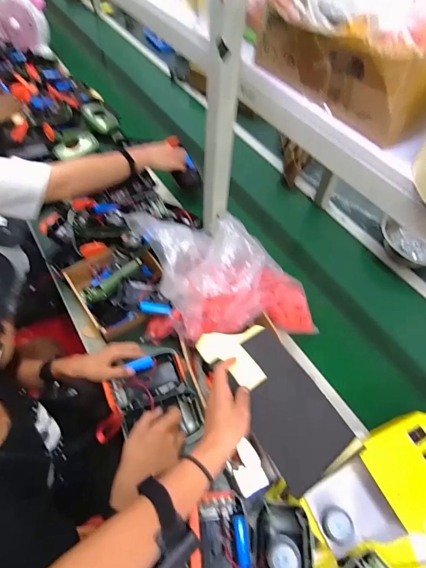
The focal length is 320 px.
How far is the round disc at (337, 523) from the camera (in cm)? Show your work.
Edges: (337, 506), (337, 544)
Actual span ≈ 6.7 cm
Span in the image = 544 - 506 = 38 px
Depth = focal length · actual span / span in the image = 320 · 6.7 / 38 = 56.4 cm
